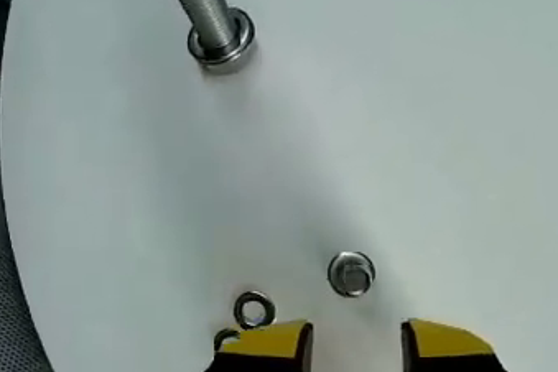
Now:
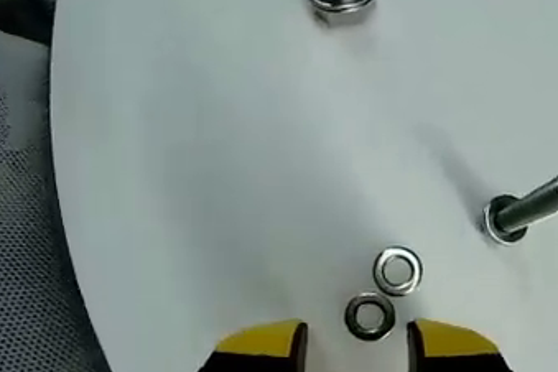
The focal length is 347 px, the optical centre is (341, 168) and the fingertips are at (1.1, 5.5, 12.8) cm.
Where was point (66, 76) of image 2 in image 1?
[14, 110]
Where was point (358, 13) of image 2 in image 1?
[236, 62]
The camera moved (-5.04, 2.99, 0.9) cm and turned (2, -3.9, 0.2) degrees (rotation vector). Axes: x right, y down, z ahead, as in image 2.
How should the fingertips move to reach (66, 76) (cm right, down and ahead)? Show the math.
In image 1: (14, 110)
Lens distortion: too large to triangulate
Depth ~ 18.7 cm
Right of the camera ~ -20.1 cm
Down from the camera ~ -6.7 cm
From the fingertips = (right, down, depth) - fingertips = (-20.1, -6.7, 18.7) - (1.1, 5.5, 12.8) = (-21.2, -12.2, 5.9) cm
Between the fingers? no
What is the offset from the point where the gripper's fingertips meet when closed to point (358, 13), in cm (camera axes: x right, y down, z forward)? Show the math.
In image 1: (236, 62)
Lens distortion: too large to triangulate
Depth ~ 16.4 cm
Right of the camera ~ 0.8 cm
Down from the camera ~ -7.9 cm
From the fingertips = (right, down, depth) - fingertips = (0.8, -7.9, 16.4) - (1.1, 5.5, 12.8) = (-0.3, -13.4, 3.6) cm
Between the fingers? no
